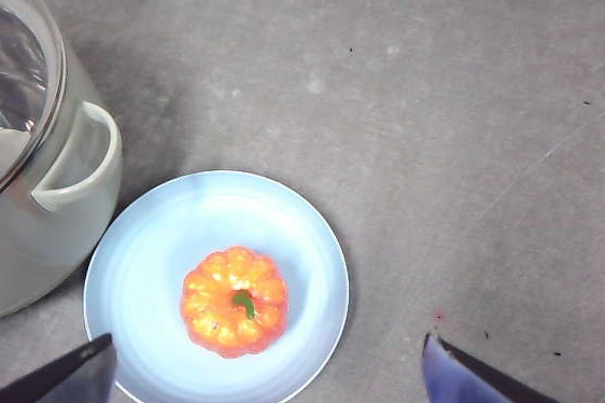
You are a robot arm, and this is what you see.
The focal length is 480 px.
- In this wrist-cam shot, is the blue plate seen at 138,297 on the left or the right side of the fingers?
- Easy: left.
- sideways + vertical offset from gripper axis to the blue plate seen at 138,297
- It's 10.5 cm to the left and 10.2 cm down in the gripper's frame.
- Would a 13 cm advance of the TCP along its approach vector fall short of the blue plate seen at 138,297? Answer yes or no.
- Yes.
